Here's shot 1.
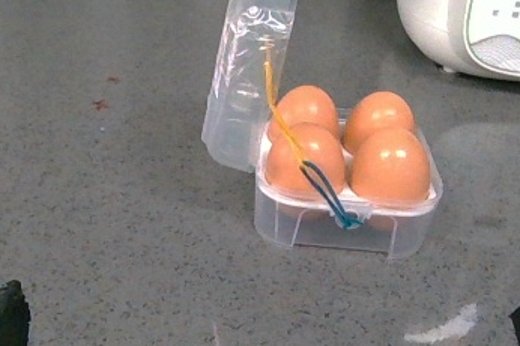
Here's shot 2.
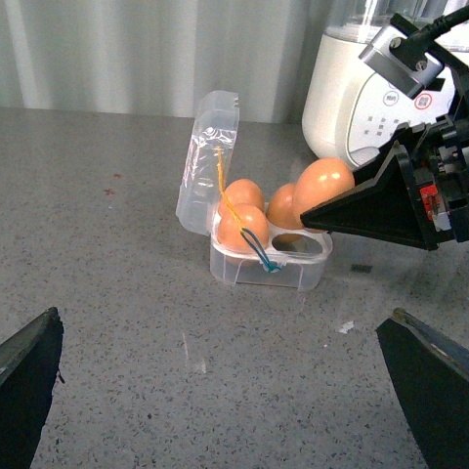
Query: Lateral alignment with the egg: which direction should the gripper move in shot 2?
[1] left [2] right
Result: 2
